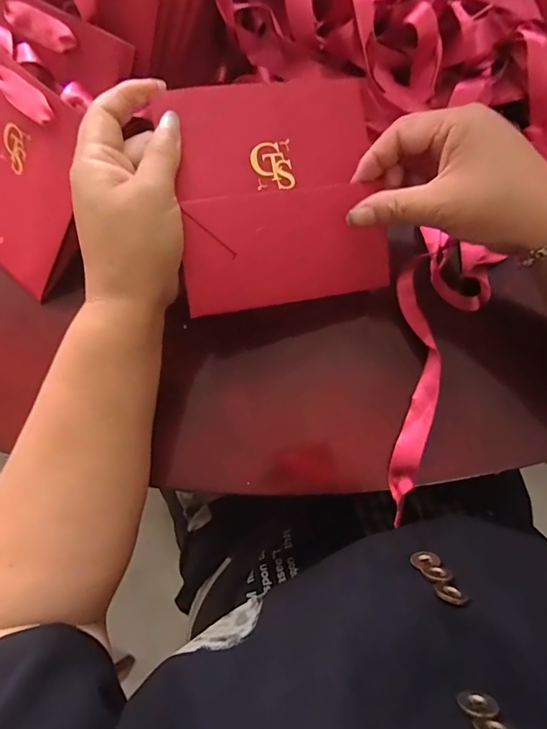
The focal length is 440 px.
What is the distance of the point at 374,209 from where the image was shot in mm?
271

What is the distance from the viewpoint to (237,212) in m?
0.280

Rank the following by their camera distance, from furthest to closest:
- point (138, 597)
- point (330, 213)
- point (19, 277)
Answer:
point (138, 597)
point (19, 277)
point (330, 213)

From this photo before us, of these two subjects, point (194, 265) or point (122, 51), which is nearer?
point (194, 265)

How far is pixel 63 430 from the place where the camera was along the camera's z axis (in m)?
0.244

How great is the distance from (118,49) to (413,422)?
327 millimetres

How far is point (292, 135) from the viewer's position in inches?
11.39

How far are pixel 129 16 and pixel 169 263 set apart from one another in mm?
186

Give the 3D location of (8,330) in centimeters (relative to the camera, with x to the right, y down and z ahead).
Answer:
(-20.7, -2.7, 34.5)

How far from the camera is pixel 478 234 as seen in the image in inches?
10.08

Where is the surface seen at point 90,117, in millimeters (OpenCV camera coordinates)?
(-105, -142, 254)

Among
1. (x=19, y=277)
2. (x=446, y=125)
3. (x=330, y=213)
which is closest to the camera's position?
(x=446, y=125)

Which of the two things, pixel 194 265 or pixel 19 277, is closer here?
pixel 194 265

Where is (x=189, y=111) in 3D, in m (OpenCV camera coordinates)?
(-0.053, -0.159, 0.277)

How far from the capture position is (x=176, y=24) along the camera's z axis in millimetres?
309

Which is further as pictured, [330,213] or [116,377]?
[330,213]

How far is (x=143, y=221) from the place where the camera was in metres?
0.238

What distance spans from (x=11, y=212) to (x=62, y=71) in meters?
0.110

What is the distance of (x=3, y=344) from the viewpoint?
340 millimetres

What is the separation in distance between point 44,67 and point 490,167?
0.314 meters

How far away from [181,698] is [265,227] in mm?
260

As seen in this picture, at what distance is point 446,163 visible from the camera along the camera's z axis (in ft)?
0.837

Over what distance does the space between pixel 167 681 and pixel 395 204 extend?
0.936 feet
